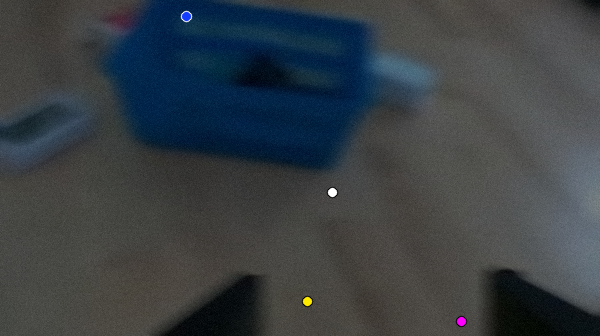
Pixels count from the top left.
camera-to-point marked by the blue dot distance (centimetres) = 43.9
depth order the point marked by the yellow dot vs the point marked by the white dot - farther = point marked by the white dot
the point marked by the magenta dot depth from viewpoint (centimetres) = 30.5
